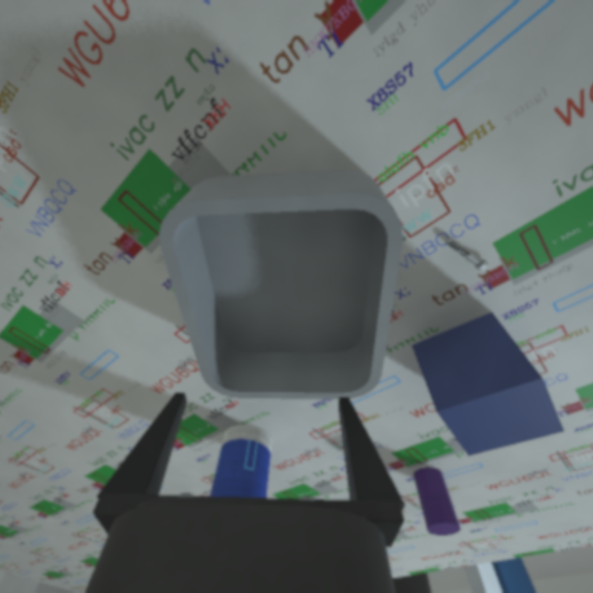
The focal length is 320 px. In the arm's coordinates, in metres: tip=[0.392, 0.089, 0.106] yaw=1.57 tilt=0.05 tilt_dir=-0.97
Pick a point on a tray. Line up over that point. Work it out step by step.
Tray: pixel (286, 281)
Where the gripper would land: (278, 286)
Gap right in the image ~ 0.006 m
Gap up in the image ~ 0.004 m
Image right, in the arm's axes = (cos(yaw), sin(yaw)) = (cos(1.57), sin(1.57)) = (0.001, 1.000)
Image up, in the arm's axes = (-sin(yaw), cos(yaw)) = (-1.000, 0.001)
Move = gap right * image right + gap up * image up = 0.006 * (0.001, 1.000) + 0.004 * (-1.000, 0.001) = (-0.004, 0.006) m
New position = tip + move = (0.392, 0.089) + (-0.004, 0.006) = (0.388, 0.095) m
Length of the move = sqrt((-0.004)**2 + 0.006**2) = 0.007 m
Already lined up (within 0.02 m)? 0.007 < 0.02, so yes
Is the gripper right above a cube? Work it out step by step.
Cube: pixel (485, 386)
Where the gripper would land: (278, 286)
Gap right in the image ~ 0.126 m
Gap up in the image ~ -0.031 m
Image right, in the arm's axes = (cos(yaw), sin(yaw)) = (cos(1.57), sin(1.57)) = (0.001, 1.000)
Image up, in the arm's axes = (-sin(yaw), cos(yaw)) = (-1.000, 0.001)
Move = gap right * image right + gap up * image up = 0.126 * (0.001, 1.000) + (-0.031) * (-1.000, 0.001) = (0.031, 0.126) m
New position = tip + move = (0.392, 0.089) + (0.031, 0.126) = (0.423, 0.215) m
Length of the move = sqrt(0.031**2 + 0.126**2) = 0.130 m
Lined up (within 0.02 m)? 0.130 >= 0.02, so no
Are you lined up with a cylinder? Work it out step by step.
Cylinder: pixel (436, 502)
Where the gripper would land: (278, 286)
Gap right in the image ~ 0.159 m
Gap up in the image ~ -0.225 m
Image right, in the arm's axes = (cos(yaw), sin(yaw)) = (cos(1.57), sin(1.57)) = (0.001, 1.000)
Image up, in the arm's axes = (-sin(yaw), cos(yaw)) = (-1.000, 0.001)
Move = gap right * image right + gap up * image up = 0.159 * (0.001, 1.000) + (-0.225) * (-1.000, 0.001) = (0.225, 0.159) m
New position = tip + move = (0.392, 0.089) + (0.225, 0.159) = (0.617, 0.248) m
Length of the move = sqrt(0.225**2 + 0.159**2) = 0.276 m
Lined up (within 0.02 m)? 0.276 >= 0.02, so no
